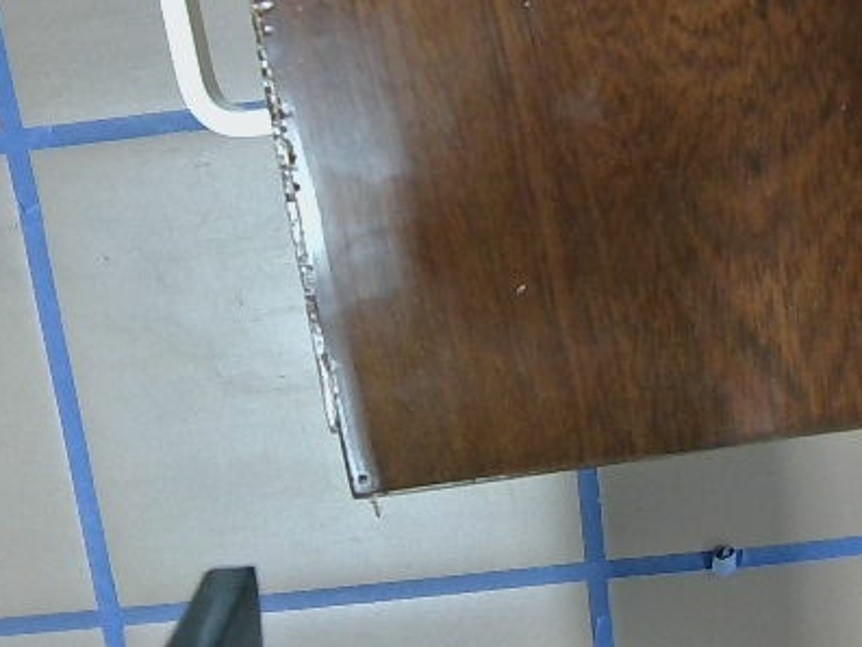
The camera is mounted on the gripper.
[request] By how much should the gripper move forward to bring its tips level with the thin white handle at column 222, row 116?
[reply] 13.7 centimeters
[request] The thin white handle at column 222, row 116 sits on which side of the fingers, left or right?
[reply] left
